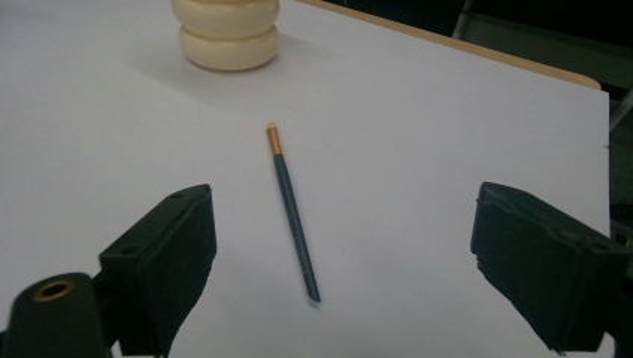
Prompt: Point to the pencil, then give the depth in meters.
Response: (293, 214), 0.20 meters

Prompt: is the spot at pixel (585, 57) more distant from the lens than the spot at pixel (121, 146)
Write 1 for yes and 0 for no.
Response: 1

